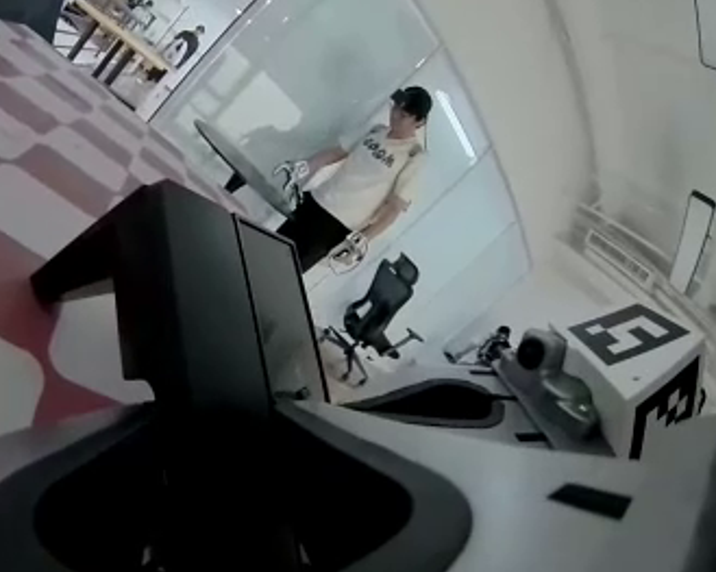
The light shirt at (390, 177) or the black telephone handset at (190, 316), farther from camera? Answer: the light shirt
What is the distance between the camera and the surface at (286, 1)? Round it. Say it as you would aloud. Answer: one hundred fifty-nine centimetres
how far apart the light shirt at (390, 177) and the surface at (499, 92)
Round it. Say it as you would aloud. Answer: one hundred sixty-two centimetres
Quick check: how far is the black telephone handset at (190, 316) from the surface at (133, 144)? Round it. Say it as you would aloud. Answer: forty-one centimetres
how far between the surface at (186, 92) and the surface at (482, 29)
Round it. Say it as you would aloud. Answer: two hundred twenty-nine centimetres
